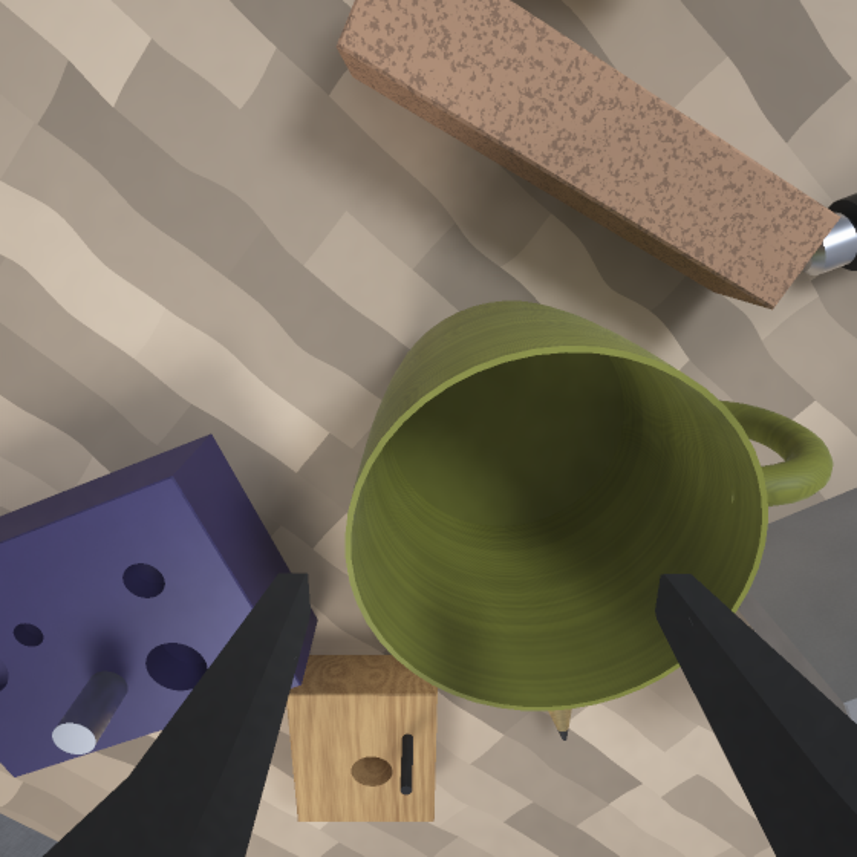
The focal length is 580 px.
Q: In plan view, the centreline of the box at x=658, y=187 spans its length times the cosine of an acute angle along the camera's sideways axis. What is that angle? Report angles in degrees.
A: 28
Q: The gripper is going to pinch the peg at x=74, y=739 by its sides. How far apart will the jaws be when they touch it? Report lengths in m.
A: 0.013
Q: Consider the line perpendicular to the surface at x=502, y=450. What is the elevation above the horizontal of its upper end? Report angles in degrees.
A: 90
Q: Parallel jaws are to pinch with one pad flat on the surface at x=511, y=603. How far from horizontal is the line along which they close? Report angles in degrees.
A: 2
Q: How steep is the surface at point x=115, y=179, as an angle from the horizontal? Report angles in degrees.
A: 0
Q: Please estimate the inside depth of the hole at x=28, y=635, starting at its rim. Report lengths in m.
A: 0.005
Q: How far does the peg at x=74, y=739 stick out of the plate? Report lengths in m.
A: 0.022
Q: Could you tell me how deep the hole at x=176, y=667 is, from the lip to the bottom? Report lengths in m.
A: 0.013
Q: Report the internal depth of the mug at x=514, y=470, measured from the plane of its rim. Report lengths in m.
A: 0.082
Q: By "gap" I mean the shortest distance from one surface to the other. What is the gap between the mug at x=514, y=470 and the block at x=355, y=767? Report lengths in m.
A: 0.064
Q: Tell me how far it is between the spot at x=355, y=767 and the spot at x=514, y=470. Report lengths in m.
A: 0.148
